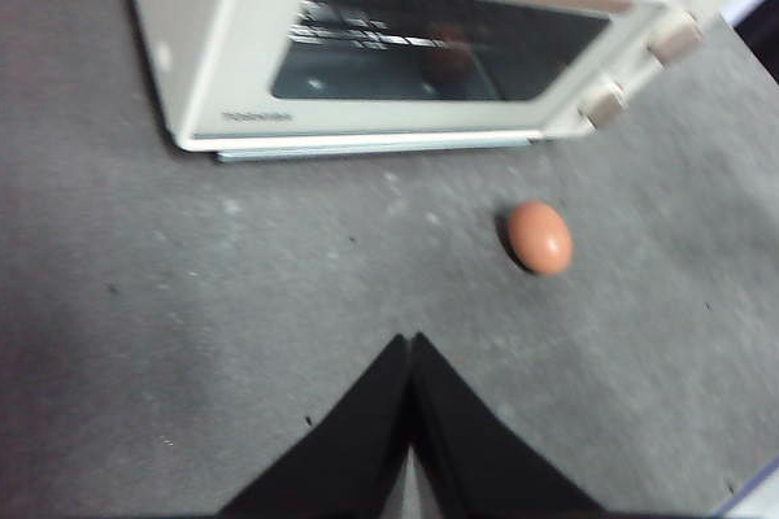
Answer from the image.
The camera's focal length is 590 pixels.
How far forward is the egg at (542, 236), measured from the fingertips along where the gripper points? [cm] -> About 30.1 cm
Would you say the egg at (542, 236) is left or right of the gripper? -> Right
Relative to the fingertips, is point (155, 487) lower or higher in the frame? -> Lower
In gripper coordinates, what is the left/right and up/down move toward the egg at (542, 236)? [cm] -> Right 9.7 cm and down 10.3 cm
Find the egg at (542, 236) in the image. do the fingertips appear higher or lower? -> Lower
